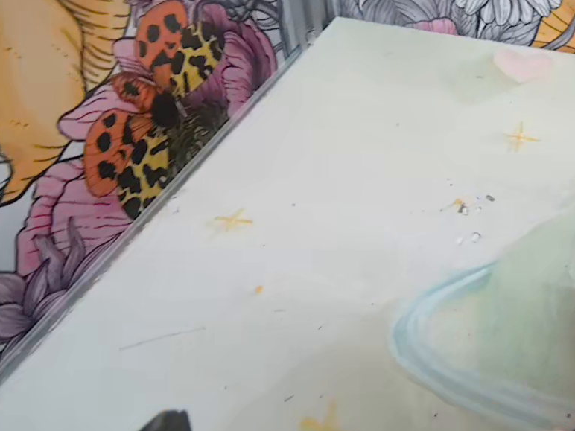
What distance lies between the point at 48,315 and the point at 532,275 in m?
0.293

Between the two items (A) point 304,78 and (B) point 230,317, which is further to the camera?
(A) point 304,78

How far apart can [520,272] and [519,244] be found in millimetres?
18

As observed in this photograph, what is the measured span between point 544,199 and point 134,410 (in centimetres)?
23.7

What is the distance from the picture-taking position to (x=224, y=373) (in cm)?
26.4

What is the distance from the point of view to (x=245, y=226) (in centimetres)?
32.3

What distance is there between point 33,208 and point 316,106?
0.182m

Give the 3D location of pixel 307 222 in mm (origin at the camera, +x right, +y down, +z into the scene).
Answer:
(14, 3, 315)

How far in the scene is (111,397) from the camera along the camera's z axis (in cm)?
27.0

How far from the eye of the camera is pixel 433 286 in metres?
0.266

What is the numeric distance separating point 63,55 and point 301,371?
0.713 ft

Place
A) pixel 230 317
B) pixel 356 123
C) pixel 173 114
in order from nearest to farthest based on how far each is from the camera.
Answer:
pixel 230 317 < pixel 356 123 < pixel 173 114

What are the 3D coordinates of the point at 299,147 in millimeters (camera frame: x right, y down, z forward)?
(10, -45, 363)

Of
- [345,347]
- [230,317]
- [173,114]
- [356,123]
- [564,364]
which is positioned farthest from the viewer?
[173,114]

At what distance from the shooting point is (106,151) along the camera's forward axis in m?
0.375

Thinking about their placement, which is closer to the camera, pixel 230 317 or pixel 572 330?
pixel 572 330

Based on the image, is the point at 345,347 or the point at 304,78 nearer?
the point at 345,347

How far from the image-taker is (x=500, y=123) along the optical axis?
0.339m

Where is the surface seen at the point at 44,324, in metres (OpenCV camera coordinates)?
(-0.136, 0.058, 0.365)

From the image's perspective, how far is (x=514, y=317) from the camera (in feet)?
0.796

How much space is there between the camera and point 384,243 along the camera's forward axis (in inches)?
11.50

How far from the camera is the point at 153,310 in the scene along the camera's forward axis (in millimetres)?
297

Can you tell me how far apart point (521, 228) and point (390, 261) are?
0.081 meters
